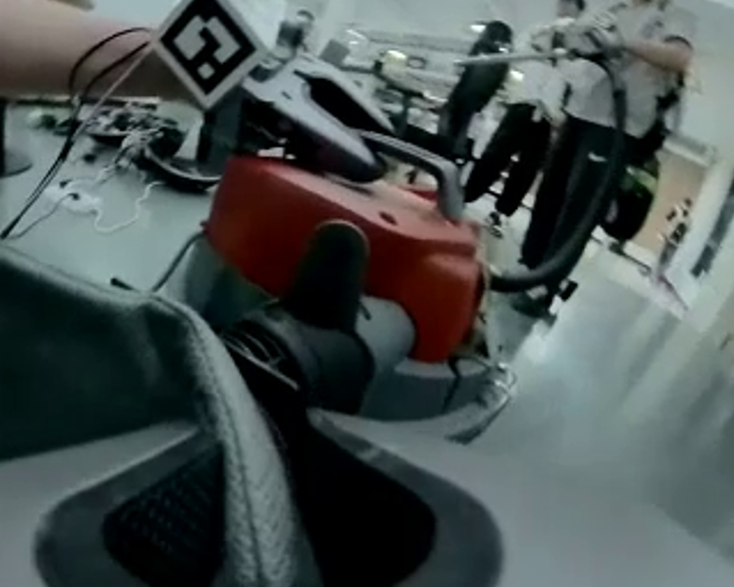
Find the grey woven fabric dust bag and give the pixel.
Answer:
(19, 348)

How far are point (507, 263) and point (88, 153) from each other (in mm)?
2369

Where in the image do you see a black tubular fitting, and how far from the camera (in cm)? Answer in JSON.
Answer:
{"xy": [325, 268], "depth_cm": 14.9}

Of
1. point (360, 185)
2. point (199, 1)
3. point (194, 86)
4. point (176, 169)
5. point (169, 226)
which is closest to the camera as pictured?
point (199, 1)

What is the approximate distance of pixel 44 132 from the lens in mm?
1420

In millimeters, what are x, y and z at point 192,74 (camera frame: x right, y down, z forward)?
(-114, -150, 186)

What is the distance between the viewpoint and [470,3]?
365.4 cm

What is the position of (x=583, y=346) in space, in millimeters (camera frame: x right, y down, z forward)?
(835, 215, 1312)

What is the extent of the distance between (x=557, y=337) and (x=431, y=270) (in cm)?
131.2

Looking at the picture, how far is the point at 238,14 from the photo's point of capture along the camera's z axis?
161 millimetres

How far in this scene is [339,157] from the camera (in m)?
0.244

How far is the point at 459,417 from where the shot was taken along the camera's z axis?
0.780 feet

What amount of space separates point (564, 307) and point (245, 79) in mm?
1807

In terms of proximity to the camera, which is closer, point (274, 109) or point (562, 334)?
point (274, 109)

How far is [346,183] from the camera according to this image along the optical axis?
0.245 m

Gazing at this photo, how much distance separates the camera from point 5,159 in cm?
91.8

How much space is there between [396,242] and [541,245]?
1567 mm

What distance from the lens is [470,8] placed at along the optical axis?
380.1cm

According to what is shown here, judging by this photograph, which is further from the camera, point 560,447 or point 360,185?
point 560,447
